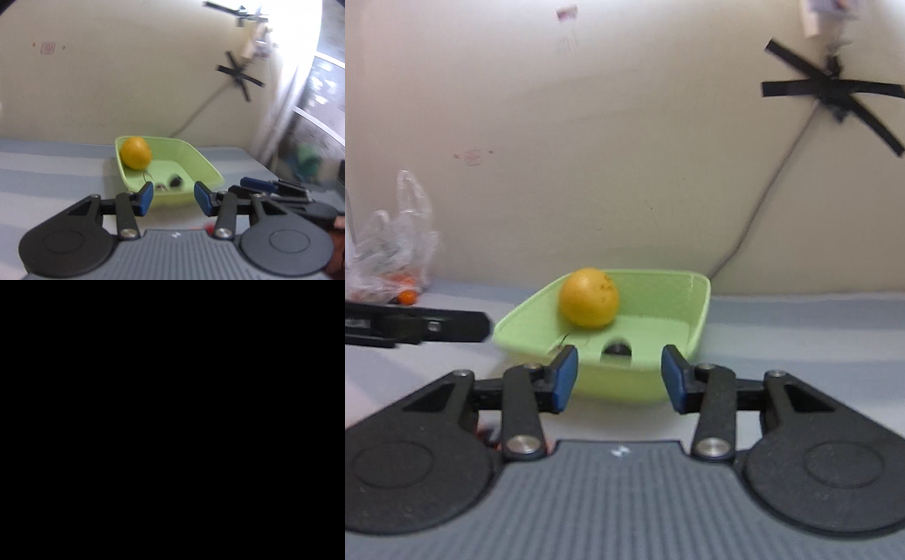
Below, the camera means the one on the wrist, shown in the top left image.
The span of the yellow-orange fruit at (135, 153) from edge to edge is 63 millimeters.
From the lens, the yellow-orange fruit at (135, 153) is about 282 millimeters away.
